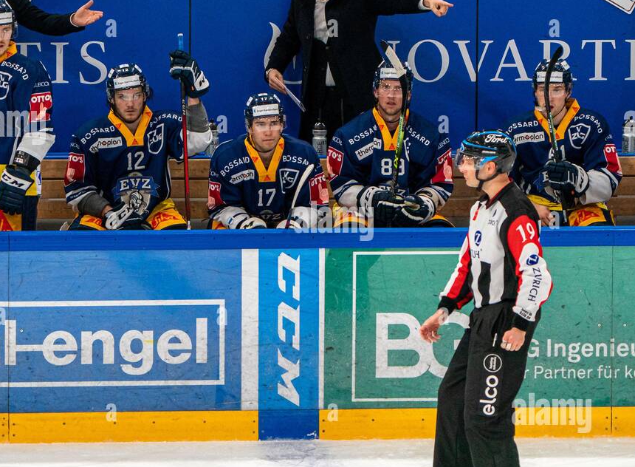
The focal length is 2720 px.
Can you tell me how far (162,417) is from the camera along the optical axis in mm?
14912

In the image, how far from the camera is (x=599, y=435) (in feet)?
49.9

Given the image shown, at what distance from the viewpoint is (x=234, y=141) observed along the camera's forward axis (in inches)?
670

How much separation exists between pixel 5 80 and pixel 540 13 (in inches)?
194

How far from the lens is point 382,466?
14028mm

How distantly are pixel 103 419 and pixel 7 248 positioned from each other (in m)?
1.08

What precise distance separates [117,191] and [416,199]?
1933mm

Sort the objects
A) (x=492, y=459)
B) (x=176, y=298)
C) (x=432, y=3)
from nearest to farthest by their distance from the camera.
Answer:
(x=492, y=459)
(x=176, y=298)
(x=432, y=3)

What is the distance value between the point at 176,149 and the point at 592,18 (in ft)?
14.3

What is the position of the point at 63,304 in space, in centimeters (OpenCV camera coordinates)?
(-137, 38, 1472)

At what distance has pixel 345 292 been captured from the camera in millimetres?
15005

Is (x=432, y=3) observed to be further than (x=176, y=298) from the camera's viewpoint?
Yes

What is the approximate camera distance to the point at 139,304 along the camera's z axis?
48.6 feet

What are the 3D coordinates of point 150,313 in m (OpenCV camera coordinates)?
(-0.91, 0.44, 14.81)

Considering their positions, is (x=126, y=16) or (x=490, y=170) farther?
(x=126, y=16)

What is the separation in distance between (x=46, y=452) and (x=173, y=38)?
21.2 feet

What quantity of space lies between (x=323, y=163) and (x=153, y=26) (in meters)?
2.18

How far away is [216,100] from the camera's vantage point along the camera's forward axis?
20373mm

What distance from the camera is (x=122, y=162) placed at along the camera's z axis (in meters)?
17.2

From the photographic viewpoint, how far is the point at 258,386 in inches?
589

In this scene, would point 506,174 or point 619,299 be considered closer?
point 506,174

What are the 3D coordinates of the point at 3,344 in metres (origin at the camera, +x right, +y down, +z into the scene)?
(-1.69, 0.60, 14.63)

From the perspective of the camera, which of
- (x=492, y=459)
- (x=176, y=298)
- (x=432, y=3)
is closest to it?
(x=492, y=459)
